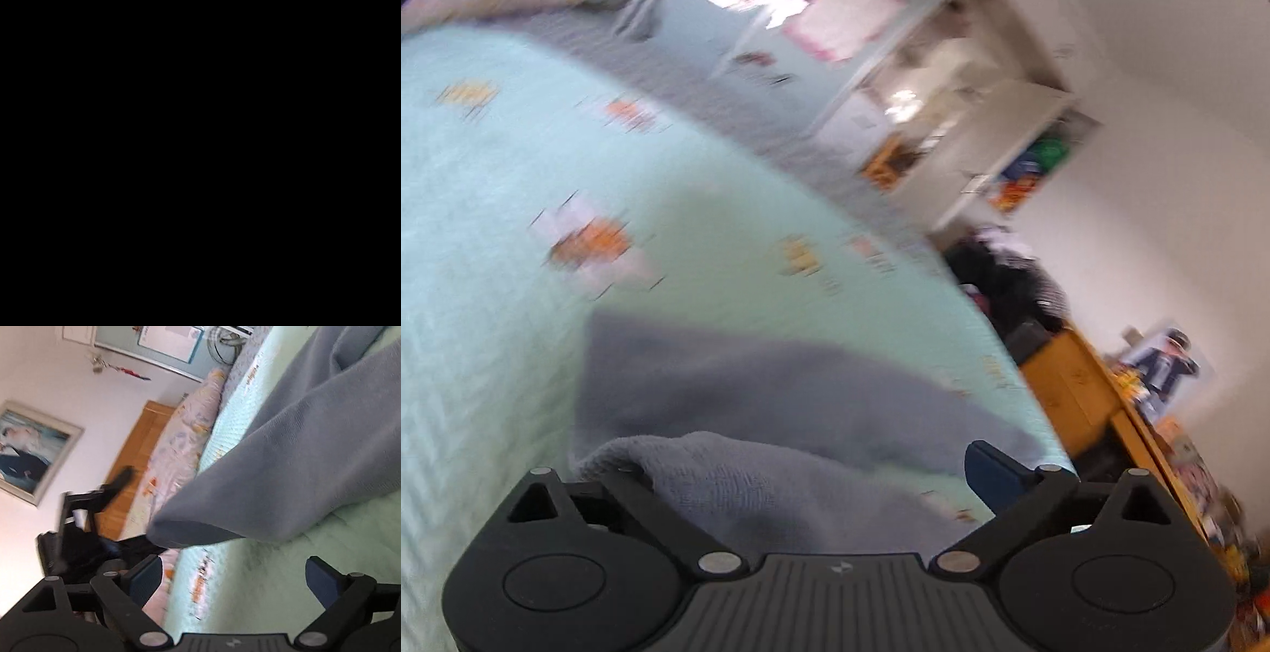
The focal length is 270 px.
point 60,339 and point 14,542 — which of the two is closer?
point 14,542

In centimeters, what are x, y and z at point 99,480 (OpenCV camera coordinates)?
(-72.4, -6.2, 184.5)

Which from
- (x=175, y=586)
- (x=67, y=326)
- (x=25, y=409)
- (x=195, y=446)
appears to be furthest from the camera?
(x=67, y=326)

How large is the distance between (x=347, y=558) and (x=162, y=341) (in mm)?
2878

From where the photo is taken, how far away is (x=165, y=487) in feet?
3.916

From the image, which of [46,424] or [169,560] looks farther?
[46,424]

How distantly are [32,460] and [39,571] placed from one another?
2.638 ft

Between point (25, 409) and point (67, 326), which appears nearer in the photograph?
point (25, 409)

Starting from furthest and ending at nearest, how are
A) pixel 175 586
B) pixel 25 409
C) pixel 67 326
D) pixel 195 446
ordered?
pixel 67 326 → pixel 25 409 → pixel 195 446 → pixel 175 586

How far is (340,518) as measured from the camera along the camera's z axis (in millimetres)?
214

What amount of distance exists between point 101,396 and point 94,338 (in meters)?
0.954

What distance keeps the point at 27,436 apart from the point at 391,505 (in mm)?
2263

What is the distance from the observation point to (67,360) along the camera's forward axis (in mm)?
2363

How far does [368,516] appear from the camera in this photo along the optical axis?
0.582ft

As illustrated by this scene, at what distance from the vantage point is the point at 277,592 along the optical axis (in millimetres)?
270

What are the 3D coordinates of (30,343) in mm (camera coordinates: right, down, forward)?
(-1861, -1527, 2143)

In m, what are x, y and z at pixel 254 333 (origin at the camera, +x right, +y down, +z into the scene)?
(0.286, -0.902, 1.362)

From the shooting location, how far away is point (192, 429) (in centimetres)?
139.4

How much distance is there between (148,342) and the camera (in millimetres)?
2552

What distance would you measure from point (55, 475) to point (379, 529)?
197.3 cm

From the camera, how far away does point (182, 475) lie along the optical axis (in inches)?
47.29

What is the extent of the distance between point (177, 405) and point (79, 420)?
3.104 feet

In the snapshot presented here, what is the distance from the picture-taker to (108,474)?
5.796 ft
